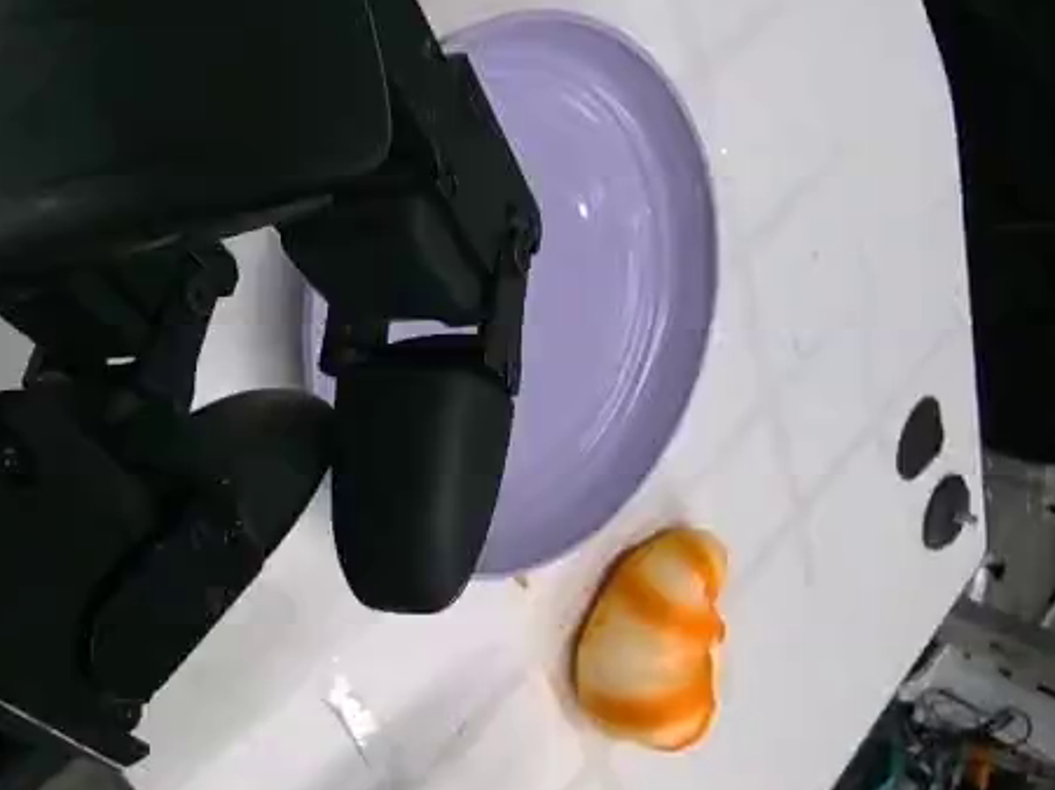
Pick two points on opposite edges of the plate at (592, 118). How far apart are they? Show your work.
True size ≈ 19.4 cm
Edges: (575, 14), (604, 522)
Apparent size = sqrt((604 - 575)^2 + (522 - 14)^2) = 509 px
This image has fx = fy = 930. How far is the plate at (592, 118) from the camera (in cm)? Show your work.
Depth = focal length * true size / apparent size = 930 * 19.4 / 509 = 35.4 cm
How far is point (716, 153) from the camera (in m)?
0.406
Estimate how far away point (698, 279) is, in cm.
38.2
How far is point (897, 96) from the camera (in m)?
0.490
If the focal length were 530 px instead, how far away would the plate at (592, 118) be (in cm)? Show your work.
Depth = focal length * true size / apparent size = 530 * 19.4 / 509 = 20.2 cm
